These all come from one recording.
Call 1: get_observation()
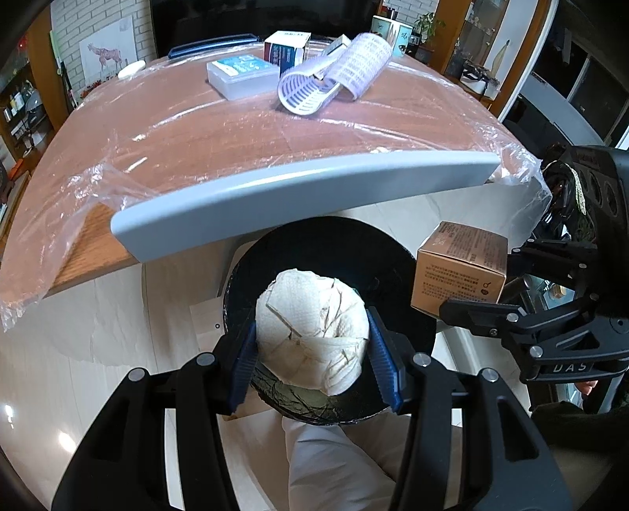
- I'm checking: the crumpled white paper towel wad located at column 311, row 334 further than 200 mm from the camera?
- No
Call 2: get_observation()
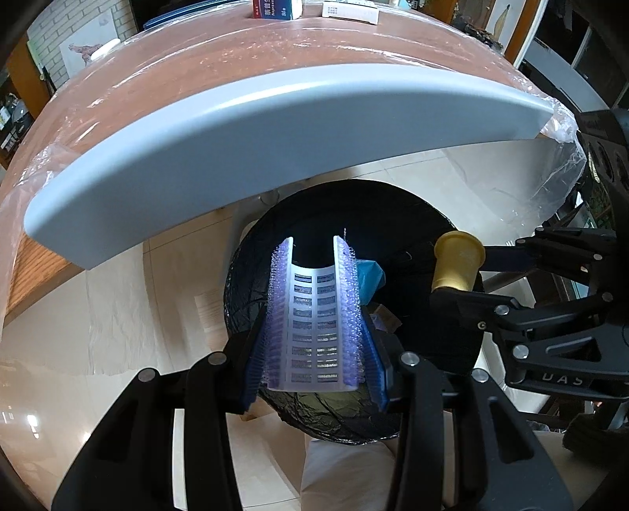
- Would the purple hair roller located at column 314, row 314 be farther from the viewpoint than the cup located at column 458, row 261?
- No
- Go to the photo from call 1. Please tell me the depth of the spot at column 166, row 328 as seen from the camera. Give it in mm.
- I'd say 756 mm.
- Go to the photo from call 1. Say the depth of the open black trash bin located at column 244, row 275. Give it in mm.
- It's 256 mm away.
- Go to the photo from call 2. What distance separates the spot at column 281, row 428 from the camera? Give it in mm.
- Roughly 685 mm from the viewpoint.
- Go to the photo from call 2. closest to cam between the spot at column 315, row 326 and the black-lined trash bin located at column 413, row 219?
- Should be the spot at column 315, row 326.
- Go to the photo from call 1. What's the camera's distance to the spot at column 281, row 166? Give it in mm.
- Looks like 114 mm.
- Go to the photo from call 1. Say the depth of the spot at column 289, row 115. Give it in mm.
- It's about 172 mm away.
